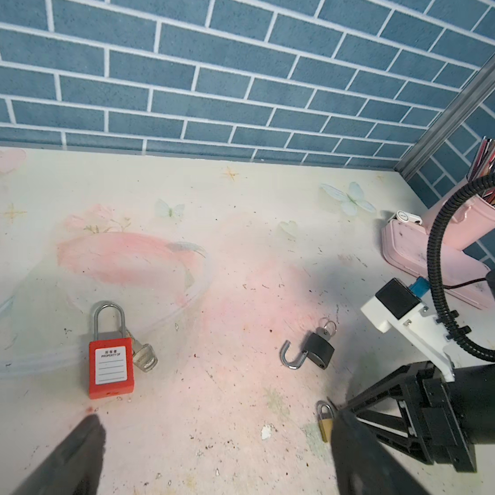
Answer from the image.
If you want to line up with the red padlock at column 110, row 365, is it a left or a right move? -> left
tcp to the red padlock at column 110, row 365 along the approach axis, how far -> around 145 mm
